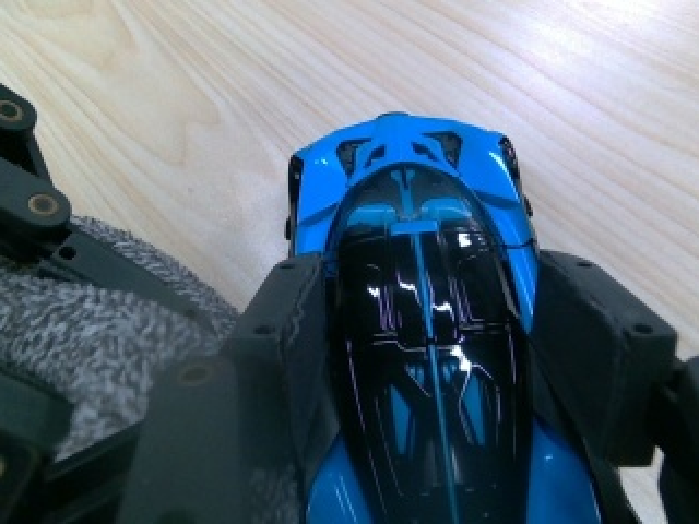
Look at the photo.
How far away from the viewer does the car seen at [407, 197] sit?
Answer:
0.126 meters
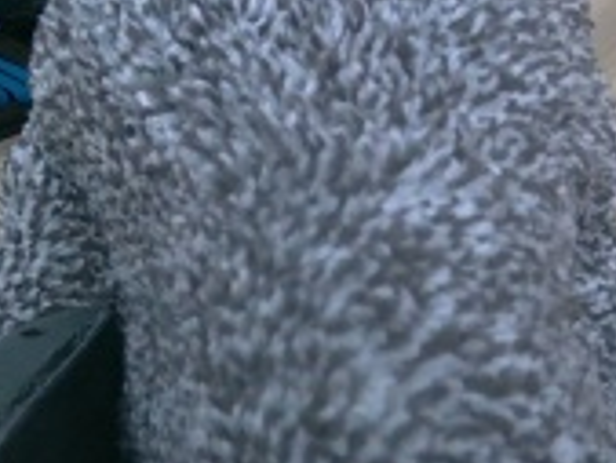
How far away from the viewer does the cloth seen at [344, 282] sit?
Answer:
0.050 meters
